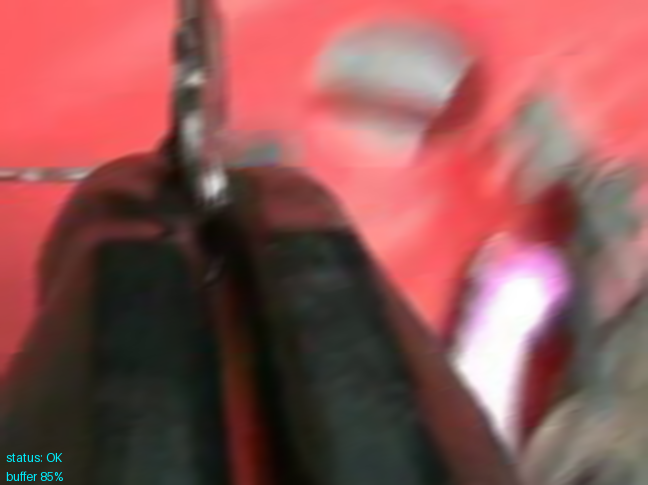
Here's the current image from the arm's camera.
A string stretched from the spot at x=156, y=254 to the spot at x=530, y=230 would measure 98 millimeters.
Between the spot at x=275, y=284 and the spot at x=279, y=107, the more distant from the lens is the spot at x=279, y=107.
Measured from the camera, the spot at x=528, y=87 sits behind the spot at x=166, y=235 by 91 millimeters.
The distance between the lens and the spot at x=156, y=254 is 68 millimeters.
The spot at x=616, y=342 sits 150 millimeters from the camera.
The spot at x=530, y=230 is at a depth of 156 millimeters.
